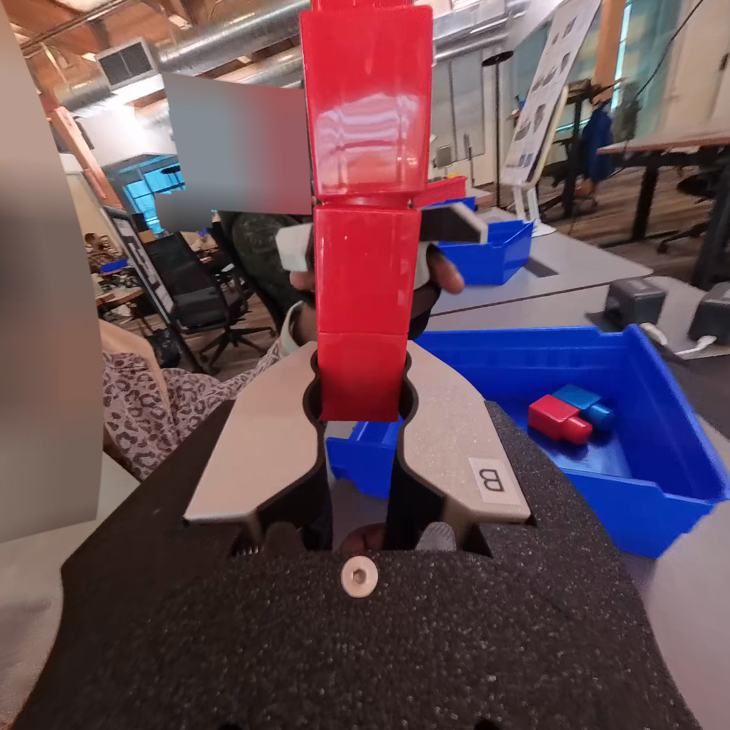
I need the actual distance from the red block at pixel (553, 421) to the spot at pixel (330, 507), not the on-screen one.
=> About 10.4 inches.
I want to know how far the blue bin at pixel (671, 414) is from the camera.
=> Somewhere near 9.5 inches.
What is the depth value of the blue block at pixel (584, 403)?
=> It's roughly 13.5 inches from the lens.
